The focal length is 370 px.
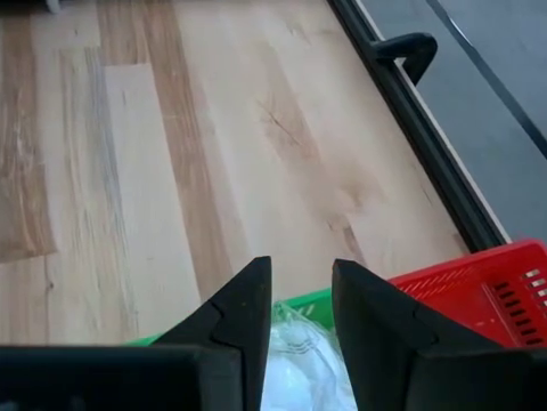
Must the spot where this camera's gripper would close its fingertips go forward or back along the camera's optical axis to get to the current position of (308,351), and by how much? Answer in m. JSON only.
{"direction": "forward", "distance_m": 0.070}

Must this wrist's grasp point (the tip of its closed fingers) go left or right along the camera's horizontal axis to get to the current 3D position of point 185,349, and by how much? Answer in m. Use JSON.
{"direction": "left", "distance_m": 0.017}

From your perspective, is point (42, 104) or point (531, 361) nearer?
point (531, 361)

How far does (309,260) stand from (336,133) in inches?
5.39

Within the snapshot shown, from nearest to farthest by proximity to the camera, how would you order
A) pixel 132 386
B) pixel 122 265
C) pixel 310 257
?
pixel 132 386, pixel 122 265, pixel 310 257

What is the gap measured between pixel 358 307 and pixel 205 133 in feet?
0.915

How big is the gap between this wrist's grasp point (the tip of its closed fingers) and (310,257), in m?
0.185

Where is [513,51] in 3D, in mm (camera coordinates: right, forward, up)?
(1344, 2089, 860)

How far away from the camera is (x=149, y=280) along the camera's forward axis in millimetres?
263

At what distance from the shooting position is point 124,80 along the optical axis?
349 mm

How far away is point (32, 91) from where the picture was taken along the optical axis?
1.069ft

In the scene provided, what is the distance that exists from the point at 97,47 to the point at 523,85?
7.250ft

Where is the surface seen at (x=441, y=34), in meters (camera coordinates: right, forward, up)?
(0.927, 2.056, 0.941)

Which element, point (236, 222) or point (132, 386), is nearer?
point (132, 386)

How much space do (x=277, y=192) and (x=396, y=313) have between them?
0.815ft

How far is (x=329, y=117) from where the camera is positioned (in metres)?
0.369

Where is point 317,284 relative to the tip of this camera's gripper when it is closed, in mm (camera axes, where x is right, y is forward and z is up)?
(24, 173, -41)

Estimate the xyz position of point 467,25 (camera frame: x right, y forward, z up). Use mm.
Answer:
(1124, 2156, 1040)

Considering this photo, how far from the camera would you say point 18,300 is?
0.793ft

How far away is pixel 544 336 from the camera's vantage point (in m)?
0.265

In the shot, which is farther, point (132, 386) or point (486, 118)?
point (486, 118)

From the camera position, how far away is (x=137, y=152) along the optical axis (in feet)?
1.028

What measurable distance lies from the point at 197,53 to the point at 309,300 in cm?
28.9

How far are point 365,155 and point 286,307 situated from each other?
20.1 cm

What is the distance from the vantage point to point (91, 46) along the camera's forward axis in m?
0.364

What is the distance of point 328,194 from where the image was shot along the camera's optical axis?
0.324 metres

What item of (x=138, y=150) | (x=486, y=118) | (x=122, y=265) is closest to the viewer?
(x=122, y=265)
